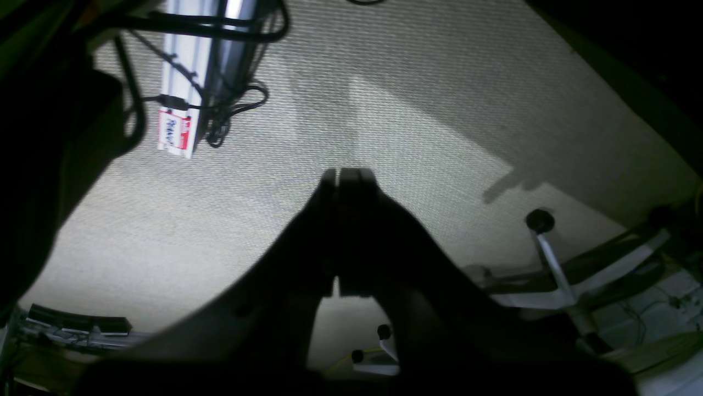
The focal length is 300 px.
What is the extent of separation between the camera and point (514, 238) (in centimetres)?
102.6

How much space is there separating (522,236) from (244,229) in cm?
91.2

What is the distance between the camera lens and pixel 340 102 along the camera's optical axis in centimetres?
62.0

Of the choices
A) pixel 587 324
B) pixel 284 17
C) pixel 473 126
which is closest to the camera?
pixel 284 17

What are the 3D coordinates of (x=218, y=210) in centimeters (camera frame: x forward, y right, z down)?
(84.7, -37.7, 3.3)

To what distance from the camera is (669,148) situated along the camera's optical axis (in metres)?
0.775

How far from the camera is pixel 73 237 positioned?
89.8 cm

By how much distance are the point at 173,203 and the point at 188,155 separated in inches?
10.24

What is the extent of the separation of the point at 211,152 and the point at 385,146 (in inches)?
15.90

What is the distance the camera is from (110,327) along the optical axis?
4.211ft

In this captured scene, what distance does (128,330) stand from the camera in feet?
4.403

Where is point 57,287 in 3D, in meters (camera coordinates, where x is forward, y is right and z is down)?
(1.113, -1.105, 0.333)

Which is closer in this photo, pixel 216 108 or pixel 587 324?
pixel 216 108

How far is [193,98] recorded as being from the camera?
53.2cm

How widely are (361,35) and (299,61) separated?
12.1cm

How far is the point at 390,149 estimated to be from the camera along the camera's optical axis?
723 millimetres

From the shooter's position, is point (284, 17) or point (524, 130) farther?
point (524, 130)

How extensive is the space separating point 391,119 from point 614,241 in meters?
0.963

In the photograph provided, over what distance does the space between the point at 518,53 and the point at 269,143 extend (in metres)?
0.538

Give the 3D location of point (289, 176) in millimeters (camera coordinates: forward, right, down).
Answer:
(767, -161, -55)

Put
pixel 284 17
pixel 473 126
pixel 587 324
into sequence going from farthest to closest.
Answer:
pixel 587 324 → pixel 473 126 → pixel 284 17

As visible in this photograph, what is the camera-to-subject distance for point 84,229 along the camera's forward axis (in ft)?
2.869

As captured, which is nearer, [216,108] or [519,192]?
[216,108]
